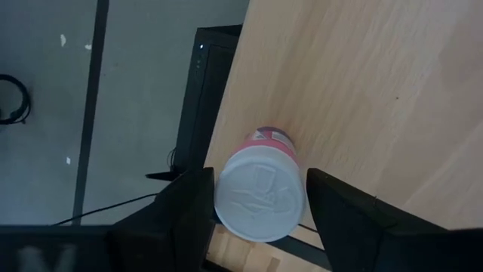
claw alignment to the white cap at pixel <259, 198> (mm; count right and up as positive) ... -3, -1
